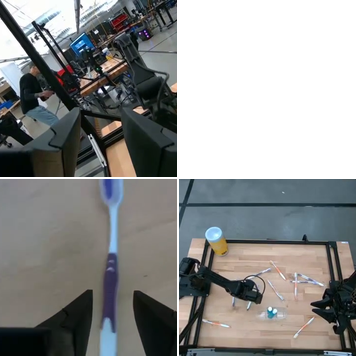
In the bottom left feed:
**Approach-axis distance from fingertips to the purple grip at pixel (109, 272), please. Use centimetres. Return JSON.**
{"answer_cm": 2.3}

